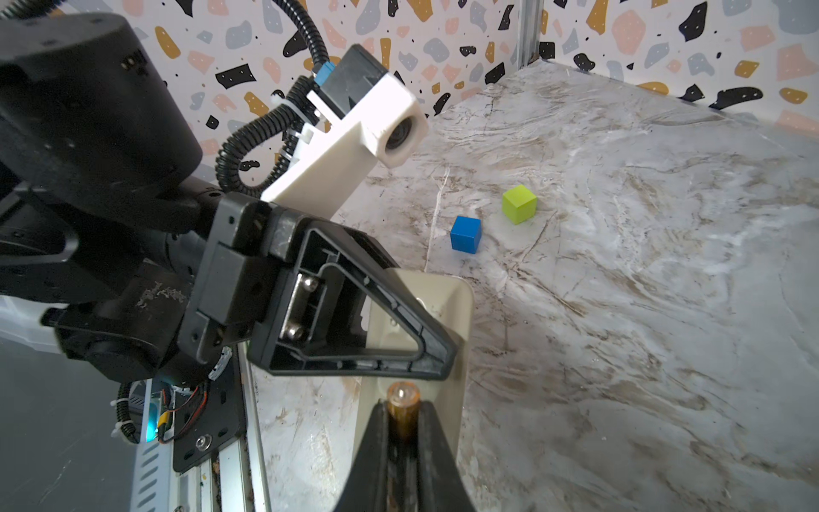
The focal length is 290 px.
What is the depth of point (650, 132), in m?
0.416
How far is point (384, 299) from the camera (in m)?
0.124
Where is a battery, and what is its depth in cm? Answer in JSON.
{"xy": [401, 397], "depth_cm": 8.8}
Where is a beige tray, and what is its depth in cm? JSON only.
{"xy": [447, 301], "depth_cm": 12.7}
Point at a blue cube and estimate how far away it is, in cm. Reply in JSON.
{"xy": [465, 234], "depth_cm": 34.4}
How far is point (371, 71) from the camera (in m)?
0.138
